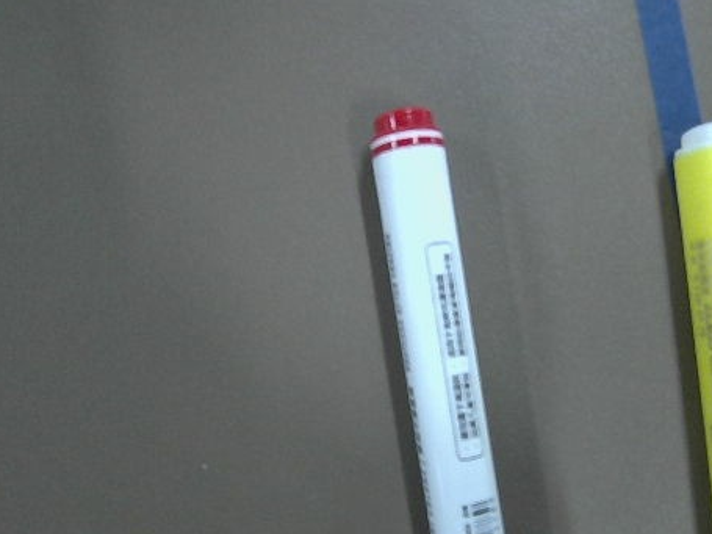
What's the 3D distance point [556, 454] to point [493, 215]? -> They're about 5.5 cm apart.
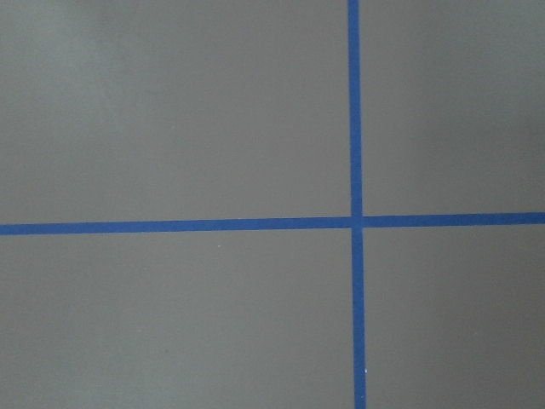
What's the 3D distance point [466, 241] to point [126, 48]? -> They're about 35.5 cm apart.
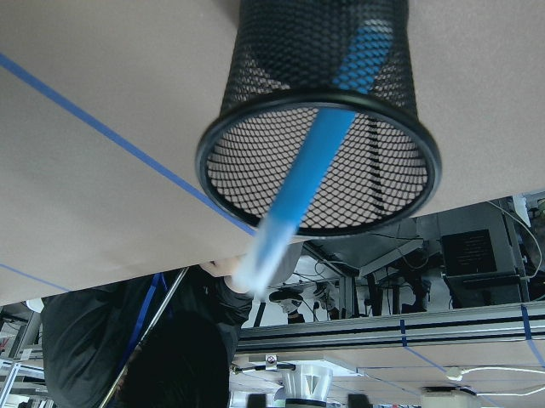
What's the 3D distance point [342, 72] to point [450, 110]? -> They're about 14.7 cm apart.
